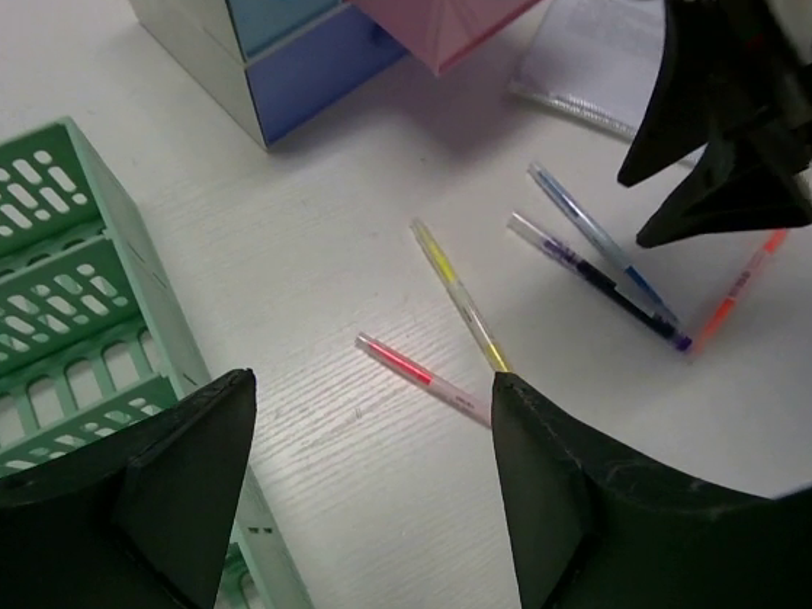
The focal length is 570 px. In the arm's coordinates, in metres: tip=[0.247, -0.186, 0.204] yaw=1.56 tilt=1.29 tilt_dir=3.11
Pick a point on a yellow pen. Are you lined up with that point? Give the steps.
Yellow pen: pixel (433, 250)
Where the gripper would land if lowered straight down: (366, 483)
Gap right in the picture: about 0.041 m
Gap up in the picture: about 0.148 m
Picture right, in the arm's axes = (cos(yaw), sin(yaw)) = (cos(1.56), sin(1.56)) = (0.011, 1.000)
Picture up, in the arm's axes = (-sin(yaw), cos(yaw)) = (-1.000, 0.011)
Move = gap right * picture right + gap up * picture up = 0.041 * (0.011, 1.000) + 0.148 * (-1.000, 0.011) = (-0.148, 0.043) m
Goal = tip + move = (0.247, -0.186) + (-0.148, 0.043) = (0.099, -0.143) m
Distance to move = sqrt((-0.148)^2 + 0.043^2) = 0.154 m
Lined up (within 0.02 m)? 0.154 >= 0.02, so no
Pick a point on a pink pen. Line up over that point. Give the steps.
Pink pen: pixel (417, 374)
Where the gripper would land if lowered straight down: (366, 483)
Gap right in the picture: about 0.029 m
Gap up in the picture: about 0.064 m
Picture right, in the arm's axes = (cos(yaw), sin(yaw)) = (cos(1.56), sin(1.56)) = (0.011, 1.000)
Picture up, in the arm's axes = (-sin(yaw), cos(yaw)) = (-1.000, 0.011)
Move = gap right * picture right + gap up * picture up = 0.029 * (0.011, 1.000) + 0.064 * (-1.000, 0.011) = (-0.064, 0.030) m
Goal = tip + move = (0.247, -0.186) + (-0.064, 0.030) = (0.183, -0.156) m
Distance to move = sqrt((-0.064)^2 + 0.030^2) = 0.071 m
Lined up to begin with (within 0.02 m)? 0.071 >= 0.02, so no
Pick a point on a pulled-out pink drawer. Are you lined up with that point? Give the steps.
Pulled-out pink drawer: pixel (439, 10)
Where the gripper would land if lowered straight down: (366, 483)
Gap right in the picture: about 0.033 m
Gap up in the picture: about 0.222 m
Picture right, in the arm's axes = (cos(yaw), sin(yaw)) = (cos(1.56), sin(1.56)) = (0.011, 1.000)
Picture up, in the arm's axes = (-sin(yaw), cos(yaw)) = (-1.000, 0.011)
Move = gap right * picture right + gap up * picture up = 0.033 * (0.011, 1.000) + 0.222 * (-1.000, 0.011) = (-0.222, 0.035) m
Goal = tip + move = (0.247, -0.186) + (-0.222, 0.035) = (0.025, -0.151) m
Distance to move = sqrt((-0.222)^2 + 0.035^2) = 0.225 m
Lined up (within 0.02 m)? 0.225 >= 0.02, so no
